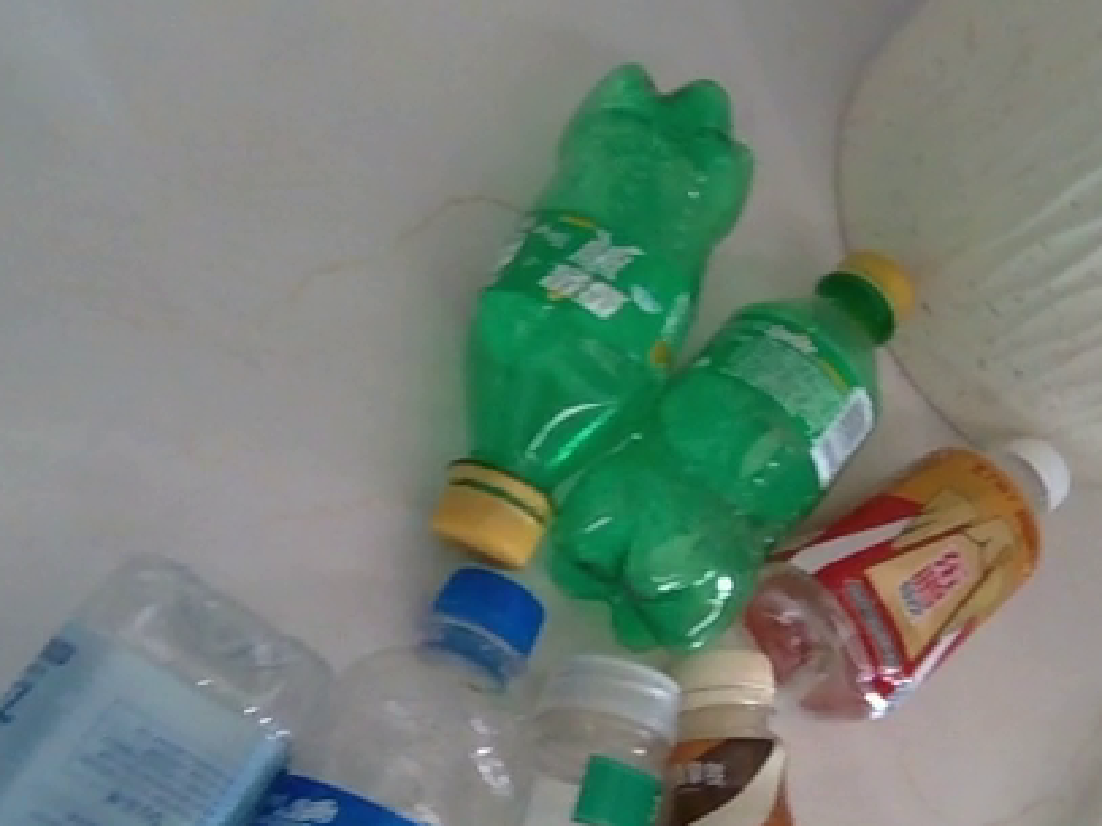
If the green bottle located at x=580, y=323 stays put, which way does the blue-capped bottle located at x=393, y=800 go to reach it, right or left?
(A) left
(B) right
B
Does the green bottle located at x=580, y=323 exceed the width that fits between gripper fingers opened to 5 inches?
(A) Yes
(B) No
B
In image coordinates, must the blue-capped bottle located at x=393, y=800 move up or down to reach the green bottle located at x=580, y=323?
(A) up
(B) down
A
